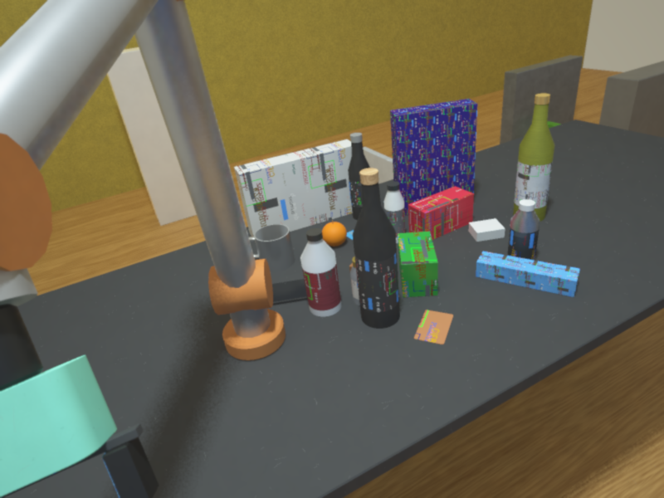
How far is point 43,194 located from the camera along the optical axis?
0.321m

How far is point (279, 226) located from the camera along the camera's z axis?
3.630 ft

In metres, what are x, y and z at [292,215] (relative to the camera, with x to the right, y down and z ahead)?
(-0.106, -0.090, 1.227)

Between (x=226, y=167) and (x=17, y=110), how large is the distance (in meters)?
0.355

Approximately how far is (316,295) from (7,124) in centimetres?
64.1

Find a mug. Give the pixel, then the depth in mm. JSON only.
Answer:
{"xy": [274, 249], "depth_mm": 1049}

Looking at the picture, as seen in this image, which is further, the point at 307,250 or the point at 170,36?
the point at 307,250

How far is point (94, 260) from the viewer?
2609mm

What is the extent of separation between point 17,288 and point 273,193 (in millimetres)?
914

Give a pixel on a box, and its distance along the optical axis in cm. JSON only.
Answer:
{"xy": [297, 187], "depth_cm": 119.7}

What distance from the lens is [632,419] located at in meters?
1.353

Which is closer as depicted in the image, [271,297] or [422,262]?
[271,297]

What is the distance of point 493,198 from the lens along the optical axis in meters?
1.275

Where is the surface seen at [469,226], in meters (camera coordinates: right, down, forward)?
(0.338, -0.056, 1.125)

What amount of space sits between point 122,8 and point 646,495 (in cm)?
150.4

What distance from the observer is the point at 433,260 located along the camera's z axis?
0.898m

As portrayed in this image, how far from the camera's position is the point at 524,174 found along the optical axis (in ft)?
3.568

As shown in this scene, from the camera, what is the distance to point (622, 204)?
3.817 feet

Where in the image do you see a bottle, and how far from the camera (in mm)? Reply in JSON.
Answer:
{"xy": [535, 160], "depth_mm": 1057}

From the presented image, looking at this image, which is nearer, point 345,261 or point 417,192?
point 345,261
